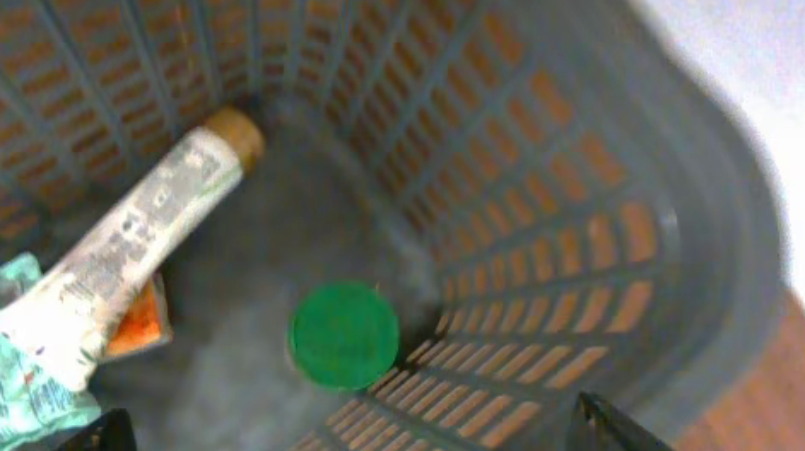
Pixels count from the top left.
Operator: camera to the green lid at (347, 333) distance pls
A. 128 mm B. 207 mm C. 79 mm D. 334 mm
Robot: D.
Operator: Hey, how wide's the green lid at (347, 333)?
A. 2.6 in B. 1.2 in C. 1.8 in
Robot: A.
